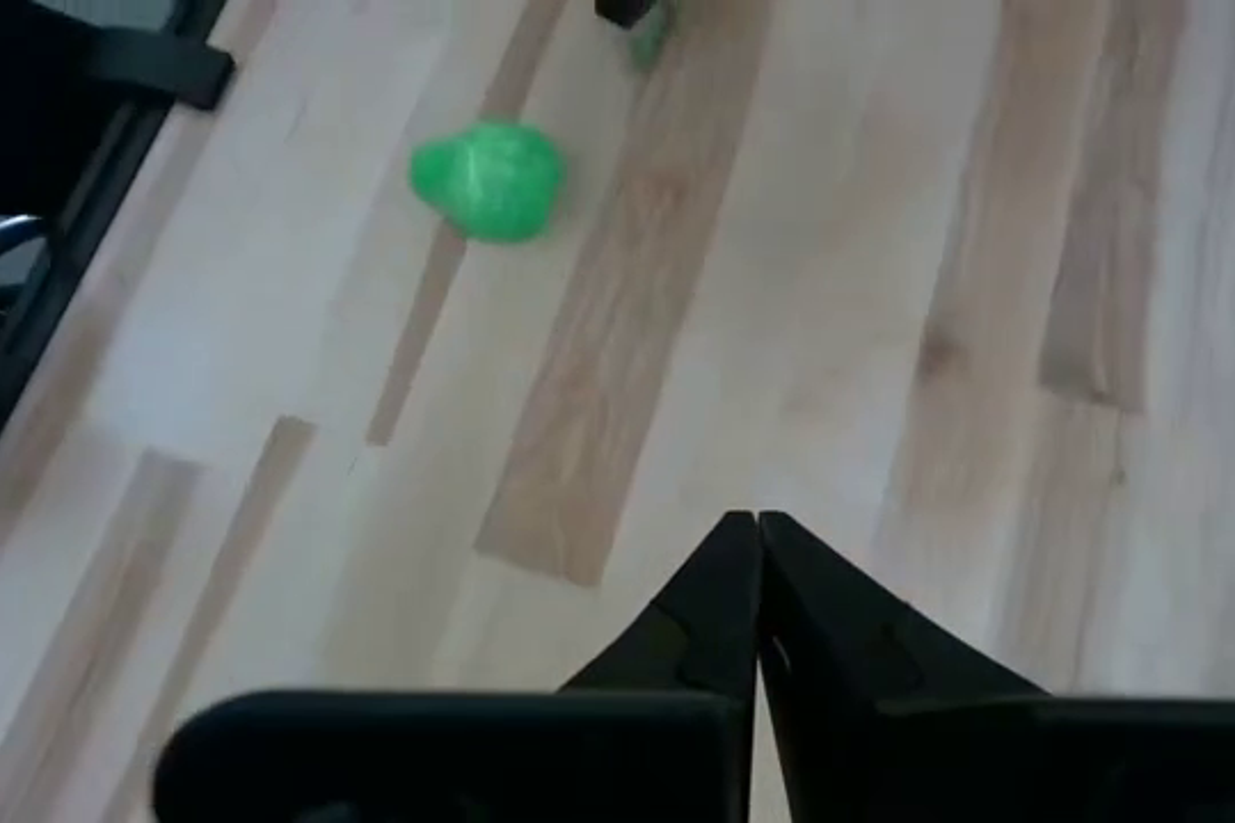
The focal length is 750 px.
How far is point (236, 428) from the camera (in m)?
0.274
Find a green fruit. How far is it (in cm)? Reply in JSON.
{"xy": [485, 172], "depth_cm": 27.2}
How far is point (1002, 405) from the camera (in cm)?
27.0
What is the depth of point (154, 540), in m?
0.265
